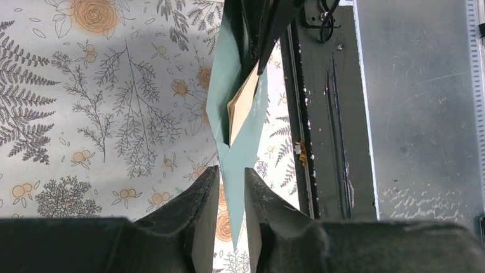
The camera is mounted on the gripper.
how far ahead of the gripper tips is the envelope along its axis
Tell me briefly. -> About 9.2 centimeters, forward only.
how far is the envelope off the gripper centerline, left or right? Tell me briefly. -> My estimate is 0.2 centimeters right.
